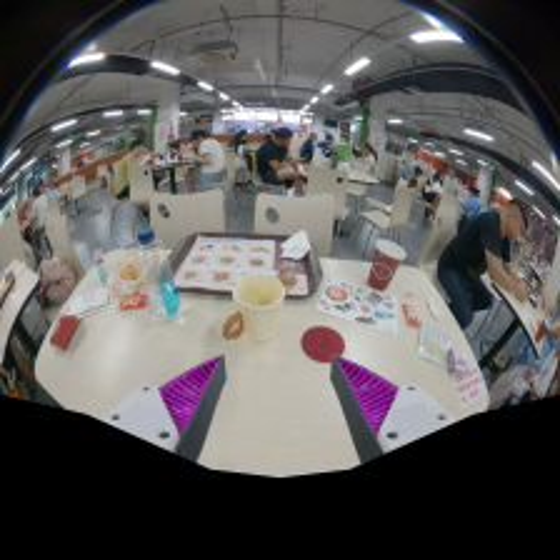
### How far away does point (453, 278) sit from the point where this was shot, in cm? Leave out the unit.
94.1

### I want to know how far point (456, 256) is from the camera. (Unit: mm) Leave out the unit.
917

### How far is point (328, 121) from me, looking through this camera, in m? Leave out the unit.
5.850

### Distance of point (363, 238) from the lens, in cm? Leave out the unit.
252.1

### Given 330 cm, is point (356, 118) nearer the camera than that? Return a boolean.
false

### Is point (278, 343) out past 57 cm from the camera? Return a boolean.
false

